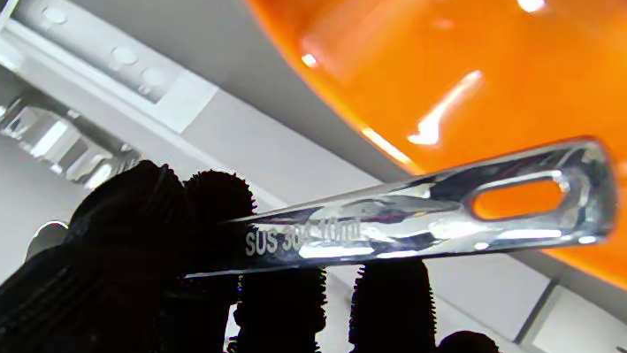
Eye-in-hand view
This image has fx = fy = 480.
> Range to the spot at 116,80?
Roughly 44.9 centimeters from the viewpoint.
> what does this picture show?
black gripper fingers around a shiny metal handle, with a glossy orange curved object behind it.
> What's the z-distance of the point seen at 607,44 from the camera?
Roughly 13.8 centimeters.
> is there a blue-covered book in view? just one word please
no
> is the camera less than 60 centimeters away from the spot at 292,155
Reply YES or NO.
YES.
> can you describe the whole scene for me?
a dark gripper with ridged fingers is holding a shiny metal utensil by its handle, which has a slot near the end. a glossy orange object with a curved edge fills the upper right. behind them are pale grey and white surfaces, with something clear or shiny off to the left.
